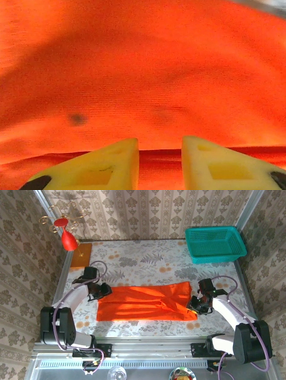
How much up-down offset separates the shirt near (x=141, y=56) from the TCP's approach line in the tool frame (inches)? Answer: About 0.5 inches up.
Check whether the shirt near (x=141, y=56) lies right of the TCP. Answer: no
